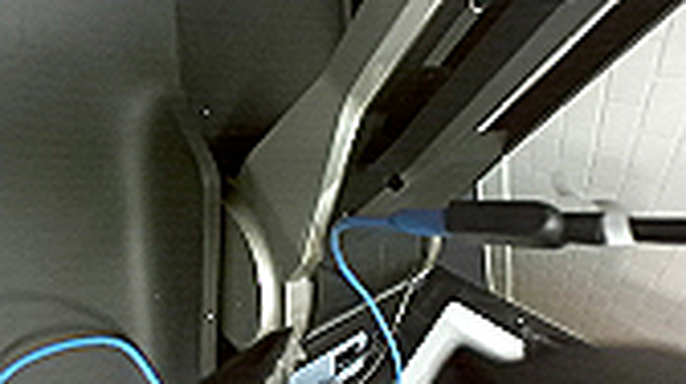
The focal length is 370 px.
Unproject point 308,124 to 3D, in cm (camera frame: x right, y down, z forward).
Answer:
(-1.6, -4.2, 19.7)

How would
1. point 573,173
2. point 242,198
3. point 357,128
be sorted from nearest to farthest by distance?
point 357,128
point 242,198
point 573,173

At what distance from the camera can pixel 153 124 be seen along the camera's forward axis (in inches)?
8.82

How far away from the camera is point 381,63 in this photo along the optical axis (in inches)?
6.75

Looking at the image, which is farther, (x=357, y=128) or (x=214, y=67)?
(x=214, y=67)

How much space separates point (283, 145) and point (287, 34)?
160mm

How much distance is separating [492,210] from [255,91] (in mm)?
251

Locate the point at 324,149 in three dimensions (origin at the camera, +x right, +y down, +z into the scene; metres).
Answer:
(-0.007, -0.027, 0.190)

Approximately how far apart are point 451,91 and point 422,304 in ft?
3.04

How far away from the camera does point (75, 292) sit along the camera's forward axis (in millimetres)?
217

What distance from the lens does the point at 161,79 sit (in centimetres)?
22.6

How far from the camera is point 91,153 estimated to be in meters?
0.21

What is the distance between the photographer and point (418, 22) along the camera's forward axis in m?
0.16

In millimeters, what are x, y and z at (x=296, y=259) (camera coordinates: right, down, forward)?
(-23, 32, 206)

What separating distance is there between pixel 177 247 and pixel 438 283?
2.980 feet

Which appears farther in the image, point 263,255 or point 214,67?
point 214,67

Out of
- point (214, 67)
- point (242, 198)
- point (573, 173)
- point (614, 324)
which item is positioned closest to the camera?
point (242, 198)

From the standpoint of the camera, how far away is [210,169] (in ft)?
0.72

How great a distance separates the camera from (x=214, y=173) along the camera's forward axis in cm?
22.0

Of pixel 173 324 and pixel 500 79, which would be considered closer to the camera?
pixel 500 79

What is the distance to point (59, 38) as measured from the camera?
189 millimetres

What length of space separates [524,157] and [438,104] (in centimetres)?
111.6

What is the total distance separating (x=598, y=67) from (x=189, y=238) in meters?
0.26
